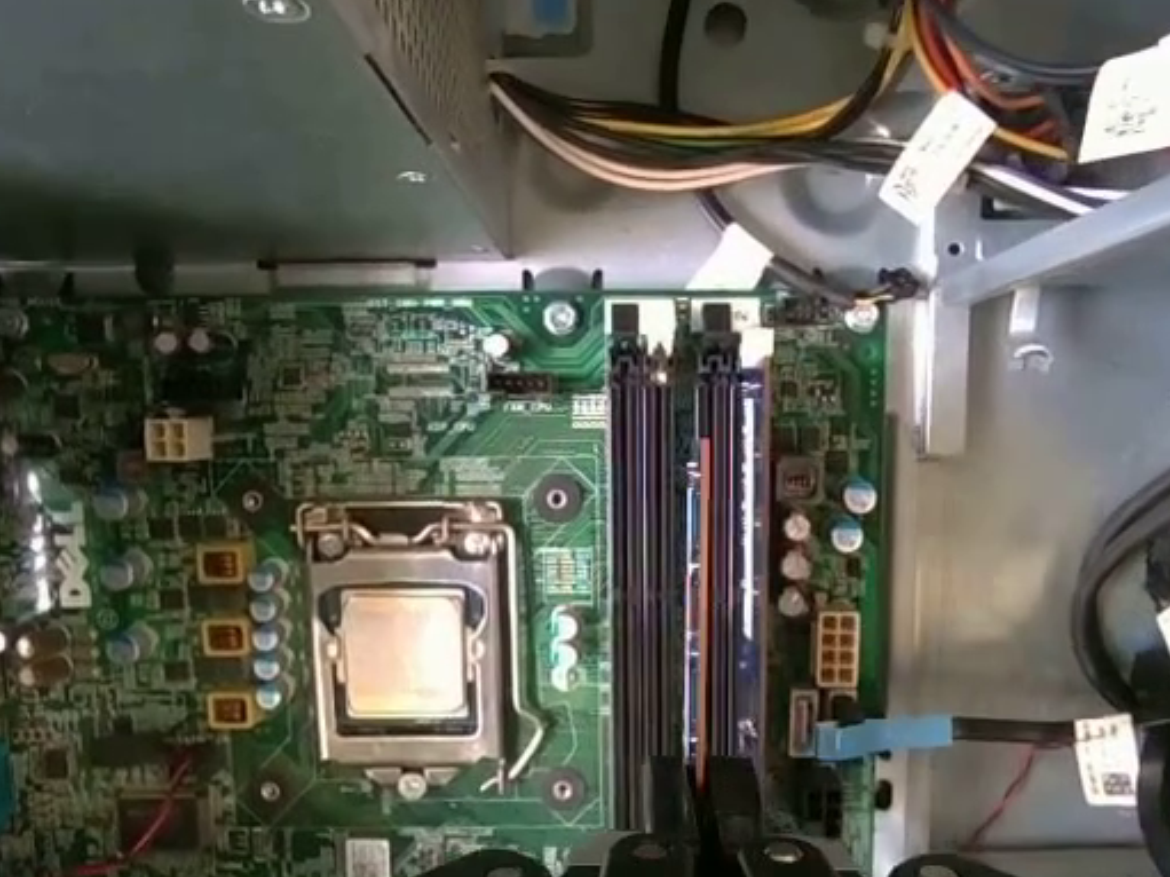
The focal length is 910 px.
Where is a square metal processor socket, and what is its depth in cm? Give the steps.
Location: (401, 672)
Edge pixels: (402, 591), (402, 720)
Span in the image = 720 − 591 = 129 px
Real span ≈ 3.2 cm
Depth = focal length × real span ÷ span in the image = 910 × 3.2 ÷ 129 = 22.6 cm
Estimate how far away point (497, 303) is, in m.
0.22
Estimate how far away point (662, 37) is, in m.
0.22
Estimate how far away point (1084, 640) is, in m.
0.24
